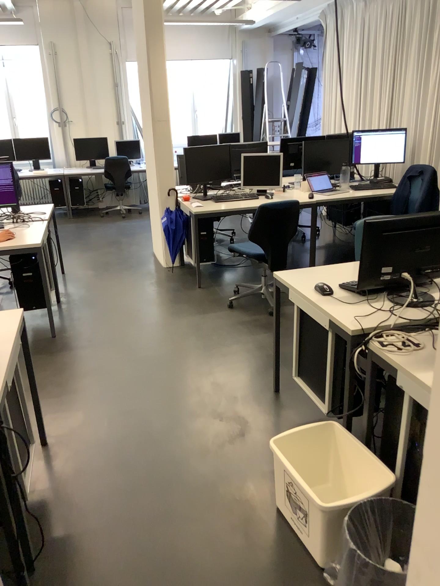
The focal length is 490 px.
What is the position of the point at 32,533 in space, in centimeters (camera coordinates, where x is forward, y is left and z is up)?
(184, 71, -94)

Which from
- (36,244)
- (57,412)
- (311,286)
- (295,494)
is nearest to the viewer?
(295,494)

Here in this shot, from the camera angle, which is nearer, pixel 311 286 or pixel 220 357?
pixel 311 286

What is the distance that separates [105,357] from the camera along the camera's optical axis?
10.9ft

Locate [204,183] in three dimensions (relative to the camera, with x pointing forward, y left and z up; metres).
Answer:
(4.95, 0.15, 1.06)

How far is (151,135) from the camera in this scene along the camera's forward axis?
4855 millimetres

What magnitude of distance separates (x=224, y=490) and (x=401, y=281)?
123 centimetres

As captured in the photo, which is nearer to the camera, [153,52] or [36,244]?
[36,244]

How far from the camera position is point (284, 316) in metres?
2.57

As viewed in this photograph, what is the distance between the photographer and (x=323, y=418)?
2.40m

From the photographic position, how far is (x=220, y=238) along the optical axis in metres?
4.36

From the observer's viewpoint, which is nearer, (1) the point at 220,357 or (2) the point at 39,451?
(2) the point at 39,451

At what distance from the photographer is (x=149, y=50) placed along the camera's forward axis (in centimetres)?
458

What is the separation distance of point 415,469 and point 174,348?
6.40 feet

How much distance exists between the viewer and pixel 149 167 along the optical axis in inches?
195

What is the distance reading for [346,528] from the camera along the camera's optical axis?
163 centimetres

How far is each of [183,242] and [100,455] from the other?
9.13 ft

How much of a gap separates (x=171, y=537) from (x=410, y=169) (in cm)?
402

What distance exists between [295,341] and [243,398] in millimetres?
515

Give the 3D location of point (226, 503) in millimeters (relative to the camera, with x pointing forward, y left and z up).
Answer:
(2023, -33, -905)

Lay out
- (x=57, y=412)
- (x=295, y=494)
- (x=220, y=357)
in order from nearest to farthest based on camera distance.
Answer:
(x=295, y=494) < (x=57, y=412) < (x=220, y=357)

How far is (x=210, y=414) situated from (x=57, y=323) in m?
1.80

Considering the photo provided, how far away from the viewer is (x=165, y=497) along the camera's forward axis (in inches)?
81.5
